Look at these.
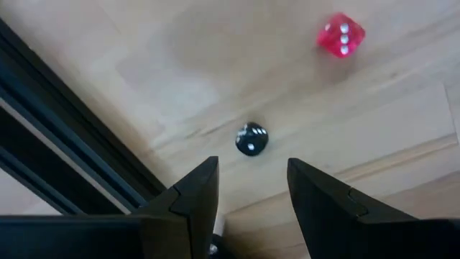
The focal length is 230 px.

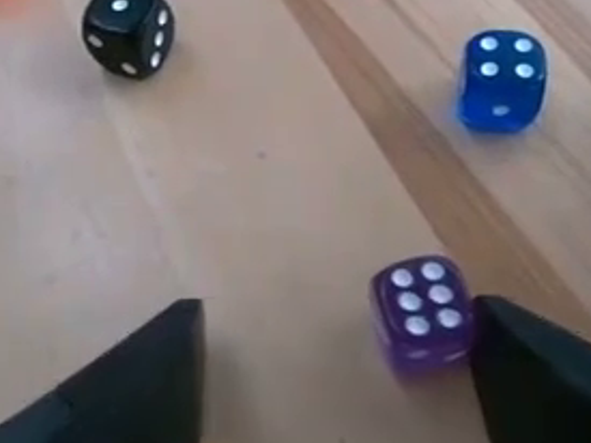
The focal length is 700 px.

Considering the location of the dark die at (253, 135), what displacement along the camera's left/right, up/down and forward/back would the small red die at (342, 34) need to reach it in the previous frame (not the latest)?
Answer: Left by 3.2 centimetres, down by 4.1 centimetres and forward by 4.2 centimetres.
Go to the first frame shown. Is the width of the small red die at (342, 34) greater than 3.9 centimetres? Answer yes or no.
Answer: No.
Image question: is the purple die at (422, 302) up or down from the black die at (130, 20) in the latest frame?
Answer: Down.
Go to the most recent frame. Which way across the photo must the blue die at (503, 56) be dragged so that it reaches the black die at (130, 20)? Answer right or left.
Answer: Left.
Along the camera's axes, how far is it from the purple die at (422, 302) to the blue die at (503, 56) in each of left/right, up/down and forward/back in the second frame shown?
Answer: Right by 1.8 centimetres, up by 4.1 centimetres and forward by 1.8 centimetres.
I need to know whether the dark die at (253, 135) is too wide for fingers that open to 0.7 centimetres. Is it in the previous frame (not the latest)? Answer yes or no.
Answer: Yes.
